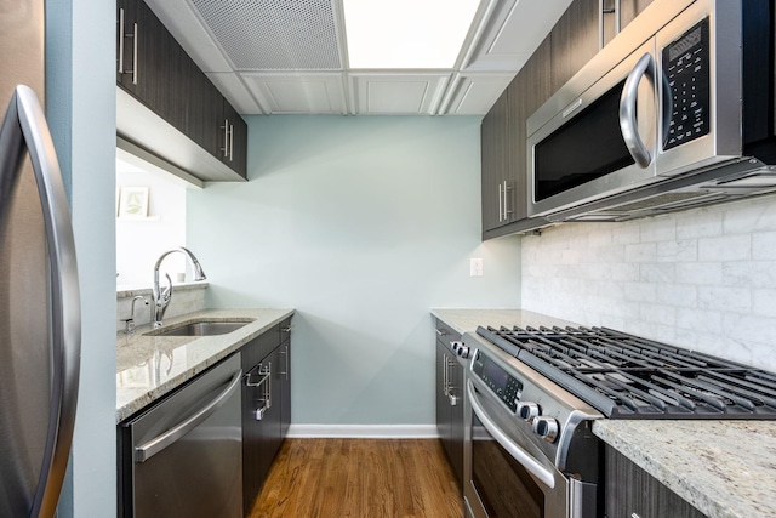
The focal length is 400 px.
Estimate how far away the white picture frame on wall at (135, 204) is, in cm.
313.7
